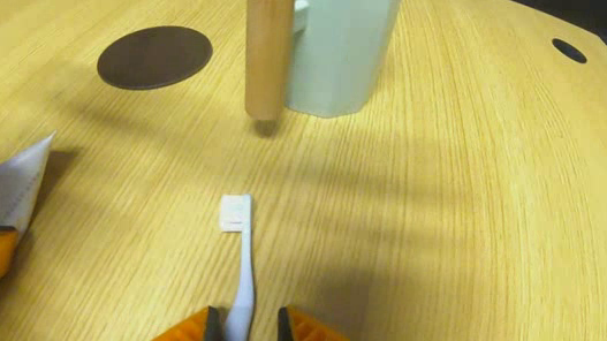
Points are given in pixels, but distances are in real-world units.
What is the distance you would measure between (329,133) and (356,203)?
5.7 cm

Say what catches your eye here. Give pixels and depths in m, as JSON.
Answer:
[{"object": "cup", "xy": [336, 32], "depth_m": 0.183}, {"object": "dark round coaster", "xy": [154, 58], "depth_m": 0.257}, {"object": "tube", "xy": [8, 187], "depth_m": 0.136}, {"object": "toothbrush", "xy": [243, 308], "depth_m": 0.148}]

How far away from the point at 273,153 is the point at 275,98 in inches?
1.49

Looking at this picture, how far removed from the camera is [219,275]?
6.33 inches

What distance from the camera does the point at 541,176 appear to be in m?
0.225

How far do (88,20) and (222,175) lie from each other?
26.1 centimetres

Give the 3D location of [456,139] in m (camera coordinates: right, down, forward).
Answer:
(0.105, -0.022, 0.236)

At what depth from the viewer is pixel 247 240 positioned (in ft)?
0.559

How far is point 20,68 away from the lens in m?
0.241

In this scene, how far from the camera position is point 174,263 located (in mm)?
161

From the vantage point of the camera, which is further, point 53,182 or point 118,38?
point 118,38

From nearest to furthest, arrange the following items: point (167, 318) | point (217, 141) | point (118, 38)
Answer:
point (167, 318), point (217, 141), point (118, 38)

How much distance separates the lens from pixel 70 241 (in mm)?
158

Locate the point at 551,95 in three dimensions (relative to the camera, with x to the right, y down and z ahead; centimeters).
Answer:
(24.7, -7.8, 29.5)

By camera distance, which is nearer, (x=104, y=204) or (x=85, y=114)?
(x=104, y=204)

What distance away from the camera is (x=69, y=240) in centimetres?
15.8

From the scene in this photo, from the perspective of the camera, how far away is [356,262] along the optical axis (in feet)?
0.571

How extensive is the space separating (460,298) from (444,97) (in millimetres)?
169
